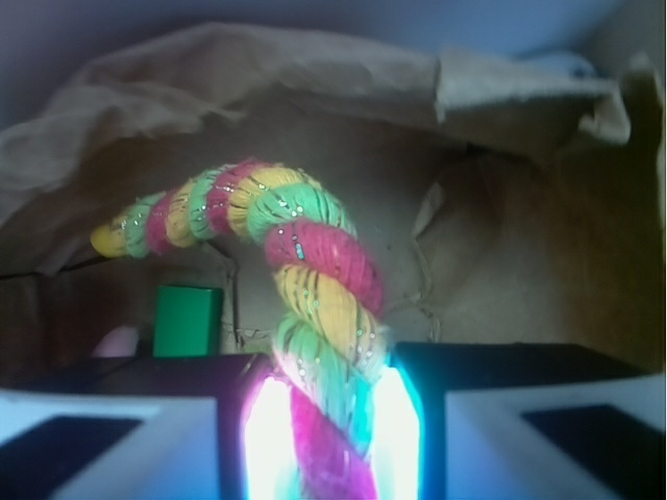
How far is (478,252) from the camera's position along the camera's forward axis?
183 mm

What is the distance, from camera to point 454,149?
7.45 inches

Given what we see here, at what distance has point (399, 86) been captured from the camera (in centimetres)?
9.8

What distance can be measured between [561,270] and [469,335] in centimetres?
5.8

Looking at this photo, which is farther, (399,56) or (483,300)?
(483,300)

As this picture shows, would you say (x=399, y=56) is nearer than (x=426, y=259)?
Yes

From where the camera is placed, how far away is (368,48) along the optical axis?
98 mm

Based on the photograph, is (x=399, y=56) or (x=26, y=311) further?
(x=26, y=311)

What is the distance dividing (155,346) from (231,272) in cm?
5.8

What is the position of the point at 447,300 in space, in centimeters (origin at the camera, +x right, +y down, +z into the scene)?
(7.0, 2.5, 18.4)

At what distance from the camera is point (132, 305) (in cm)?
19.7

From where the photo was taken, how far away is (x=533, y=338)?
0.18m

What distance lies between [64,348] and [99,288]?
0.04 meters

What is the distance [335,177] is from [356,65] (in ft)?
0.32

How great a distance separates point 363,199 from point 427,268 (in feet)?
0.17

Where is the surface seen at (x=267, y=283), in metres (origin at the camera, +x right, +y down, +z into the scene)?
(-0.028, 0.017, 0.198)

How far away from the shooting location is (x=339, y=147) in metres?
0.19

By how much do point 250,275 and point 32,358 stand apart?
13.7cm

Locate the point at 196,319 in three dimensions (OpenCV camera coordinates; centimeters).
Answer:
(-6.5, 3.5, 18.5)

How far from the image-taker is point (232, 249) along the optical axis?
0.668 ft

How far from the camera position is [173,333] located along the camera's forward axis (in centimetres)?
18.5
